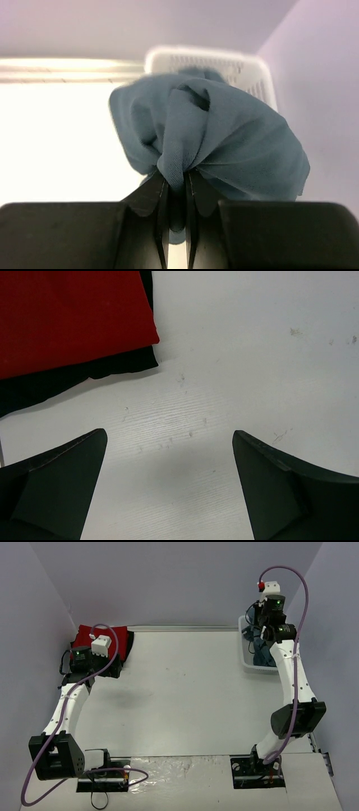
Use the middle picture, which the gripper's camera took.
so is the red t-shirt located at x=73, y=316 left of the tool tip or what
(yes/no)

yes

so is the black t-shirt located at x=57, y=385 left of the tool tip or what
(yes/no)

yes

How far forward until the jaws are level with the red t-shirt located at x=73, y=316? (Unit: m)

0.167 meters

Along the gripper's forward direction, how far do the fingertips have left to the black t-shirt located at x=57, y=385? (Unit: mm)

126 millimeters

